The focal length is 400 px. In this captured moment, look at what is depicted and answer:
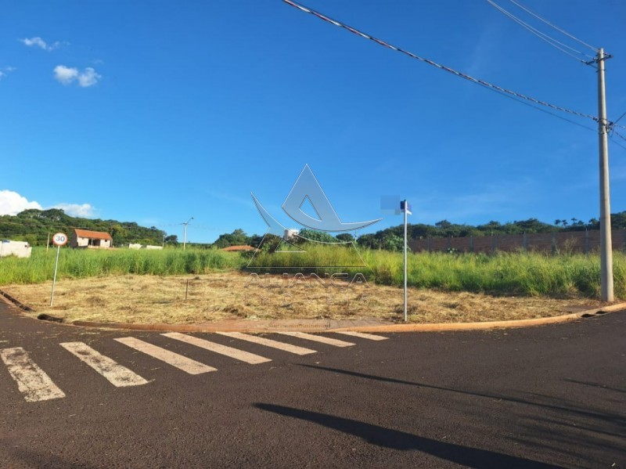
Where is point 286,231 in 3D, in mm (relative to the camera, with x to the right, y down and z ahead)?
(-1780, -213, 27031)

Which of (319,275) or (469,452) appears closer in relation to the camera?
(469,452)

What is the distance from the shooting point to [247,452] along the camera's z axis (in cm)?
326

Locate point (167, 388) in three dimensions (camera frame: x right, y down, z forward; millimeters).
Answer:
(-1819, 1921, 4961)

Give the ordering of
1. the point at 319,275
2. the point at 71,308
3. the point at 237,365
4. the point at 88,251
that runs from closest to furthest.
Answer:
the point at 237,365 → the point at 71,308 → the point at 319,275 → the point at 88,251

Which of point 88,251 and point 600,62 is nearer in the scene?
point 600,62

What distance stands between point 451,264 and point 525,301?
9.36 m

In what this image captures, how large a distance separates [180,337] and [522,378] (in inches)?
249

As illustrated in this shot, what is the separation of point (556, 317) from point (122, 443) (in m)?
11.1

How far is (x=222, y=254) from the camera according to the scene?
34312 mm

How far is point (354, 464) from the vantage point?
10.1 feet

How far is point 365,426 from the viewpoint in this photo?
3.78 m

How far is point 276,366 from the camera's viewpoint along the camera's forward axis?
6047mm

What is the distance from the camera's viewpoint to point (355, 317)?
10.8 metres

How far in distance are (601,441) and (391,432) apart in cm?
177

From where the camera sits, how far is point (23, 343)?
782cm

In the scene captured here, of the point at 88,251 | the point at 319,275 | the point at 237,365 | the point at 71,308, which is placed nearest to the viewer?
the point at 237,365

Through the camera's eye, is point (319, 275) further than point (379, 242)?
No

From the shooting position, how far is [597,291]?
14.8 meters

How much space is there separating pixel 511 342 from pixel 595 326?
3.49m

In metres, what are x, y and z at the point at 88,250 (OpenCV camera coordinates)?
(-18.58, 1.29, 32.88)

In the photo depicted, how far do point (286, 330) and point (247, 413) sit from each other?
5.08 metres

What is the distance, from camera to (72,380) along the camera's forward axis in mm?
5320
